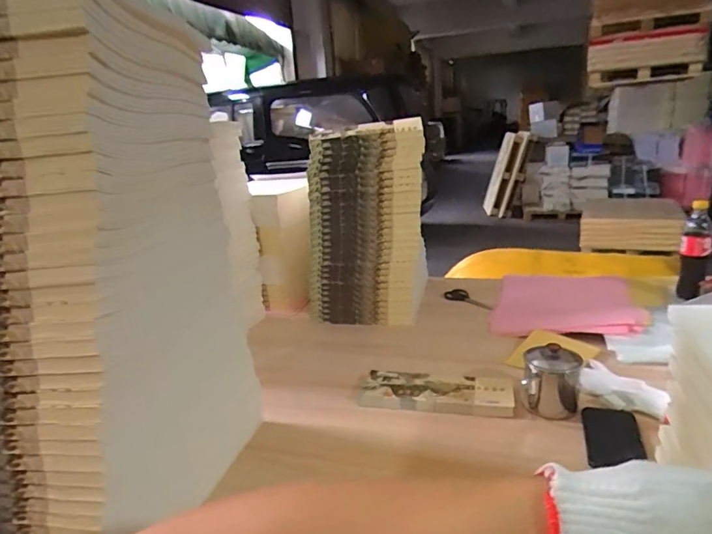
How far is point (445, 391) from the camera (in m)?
0.882
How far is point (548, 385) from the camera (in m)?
0.781
